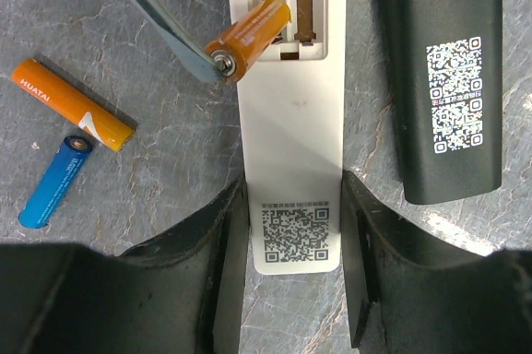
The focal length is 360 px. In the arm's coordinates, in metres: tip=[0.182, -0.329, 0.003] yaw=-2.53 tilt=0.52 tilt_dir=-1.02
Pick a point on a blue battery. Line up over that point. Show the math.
Blue battery: at (75, 151)
Going straight down, the gripper lands at: (295, 181)
Offset right in the image: about -0.081 m
Offset up in the image: about 0.018 m
Image right, in the arm's axes = (cos(yaw), sin(yaw)) = (cos(-2.53), sin(-2.53)) = (-0.819, -0.574)
Image up, in the arm's axes = (-sin(yaw), cos(yaw)) = (0.574, -0.819)
Move = offset right * image right + offset up * image up = -0.081 * (-0.819, -0.574) + 0.018 * (0.574, -0.819) = (0.077, 0.032) m
Target = tip + move = (0.182, -0.329) + (0.077, 0.032) = (0.259, -0.297) m
Length of the move = sqrt(0.077^2 + 0.032^2) = 0.083 m
Lined up to begin with (within 0.02 m)? 0.083 >= 0.02, so no
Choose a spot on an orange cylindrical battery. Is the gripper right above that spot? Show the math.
Orange cylindrical battery: at (246, 39)
Going straight down, the gripper lands at: (295, 181)
Offset right in the image: about -0.011 m
Offset up in the image: about 0.061 m
Image right, in the arm's axes = (cos(yaw), sin(yaw)) = (cos(-2.53), sin(-2.53)) = (-0.819, -0.574)
Image up, in the arm's axes = (-sin(yaw), cos(yaw)) = (0.574, -0.819)
Move = offset right * image right + offset up * image up = -0.011 * (-0.819, -0.574) + 0.061 * (0.574, -0.819) = (0.044, -0.044) m
Target = tip + move = (0.182, -0.329) + (0.044, -0.044) = (0.226, -0.373) m
Length of the move = sqrt(0.044^2 + (-0.044)^2) = 0.062 m
Lined up (within 0.02 m)? 0.062 >= 0.02, so no
